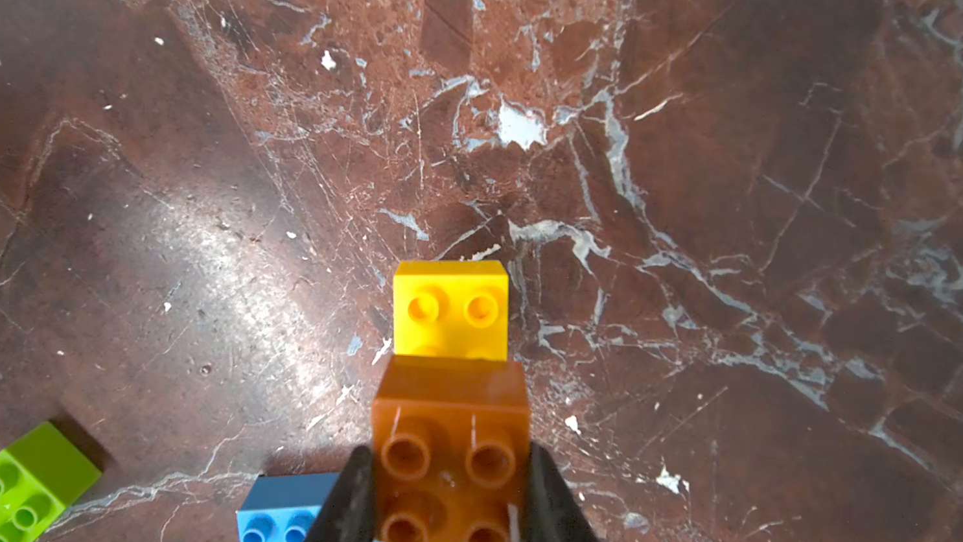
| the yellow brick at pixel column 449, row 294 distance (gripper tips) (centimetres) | 4 |
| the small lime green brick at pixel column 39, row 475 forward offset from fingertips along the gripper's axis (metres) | 0.05 |
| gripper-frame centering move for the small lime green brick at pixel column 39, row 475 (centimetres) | left by 16 / down by 7 |
